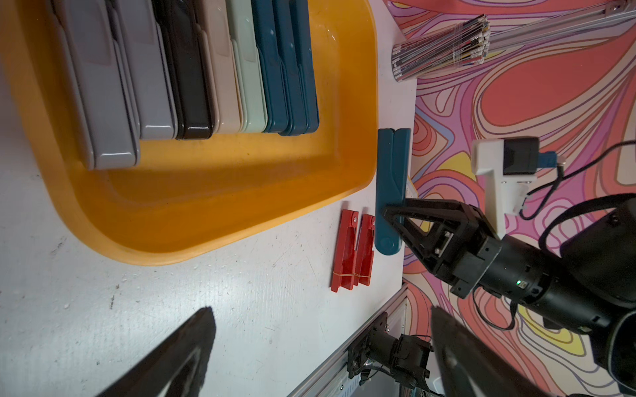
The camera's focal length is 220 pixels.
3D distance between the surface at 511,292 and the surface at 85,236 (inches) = 13
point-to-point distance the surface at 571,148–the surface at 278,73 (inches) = 29
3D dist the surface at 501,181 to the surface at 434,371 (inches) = 17
